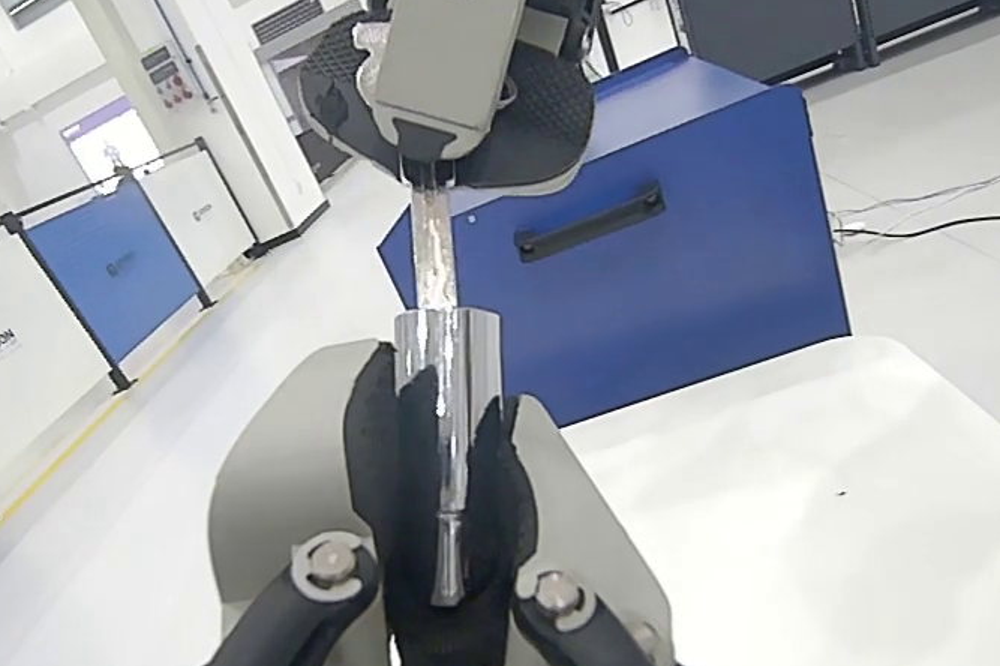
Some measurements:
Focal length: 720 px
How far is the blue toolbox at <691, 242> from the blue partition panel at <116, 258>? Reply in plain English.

The distance of the blue toolbox at <691, 242> from the blue partition panel at <116, 258> is about 189.4 inches.

